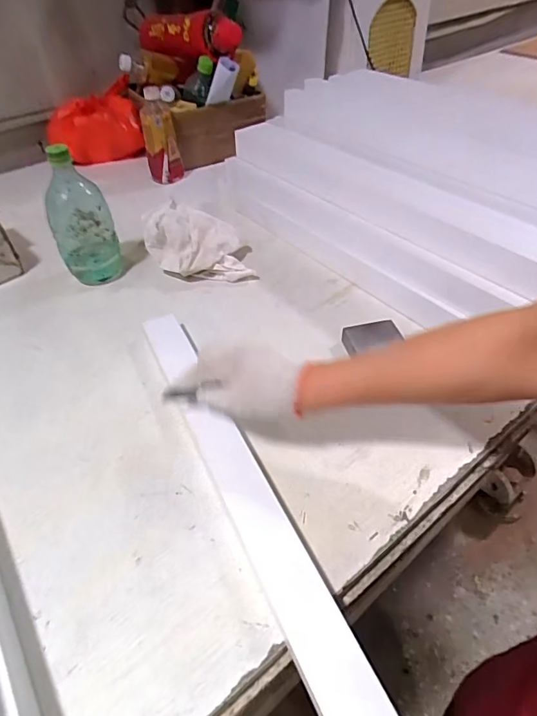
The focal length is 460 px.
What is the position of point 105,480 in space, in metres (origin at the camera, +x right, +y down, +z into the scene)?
(-0.173, 0.129, 0.492)

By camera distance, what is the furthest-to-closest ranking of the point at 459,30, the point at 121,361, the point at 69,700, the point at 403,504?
the point at 459,30 > the point at 121,361 > the point at 403,504 > the point at 69,700

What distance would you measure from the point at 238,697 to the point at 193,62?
4.005 feet

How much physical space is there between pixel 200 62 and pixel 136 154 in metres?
0.28

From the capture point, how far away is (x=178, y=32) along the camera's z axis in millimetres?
1069

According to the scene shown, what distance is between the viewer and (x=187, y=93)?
3.595 feet

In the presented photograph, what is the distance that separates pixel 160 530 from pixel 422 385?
0.923ft

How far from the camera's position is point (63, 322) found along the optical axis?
0.71 meters

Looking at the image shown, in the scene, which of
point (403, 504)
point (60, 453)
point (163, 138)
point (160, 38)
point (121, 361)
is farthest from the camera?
point (160, 38)

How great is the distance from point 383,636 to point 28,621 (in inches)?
38.20

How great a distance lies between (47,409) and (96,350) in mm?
112

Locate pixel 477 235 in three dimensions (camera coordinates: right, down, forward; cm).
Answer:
(24.8, -14.5, 55.1)

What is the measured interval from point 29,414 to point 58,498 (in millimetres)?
134

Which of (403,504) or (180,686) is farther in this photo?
(403,504)

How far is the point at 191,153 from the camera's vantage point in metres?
1.07

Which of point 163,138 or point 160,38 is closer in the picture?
point 163,138

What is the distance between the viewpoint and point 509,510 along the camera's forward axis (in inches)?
50.57

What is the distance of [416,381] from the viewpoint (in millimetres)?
407

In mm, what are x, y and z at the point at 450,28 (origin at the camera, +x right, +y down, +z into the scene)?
(728, -1318, 1861)

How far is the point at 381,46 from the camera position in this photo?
1.39 meters

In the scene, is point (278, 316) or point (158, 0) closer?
point (278, 316)

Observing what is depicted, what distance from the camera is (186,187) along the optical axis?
39.73 inches

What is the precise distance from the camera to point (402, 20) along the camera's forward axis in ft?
4.32
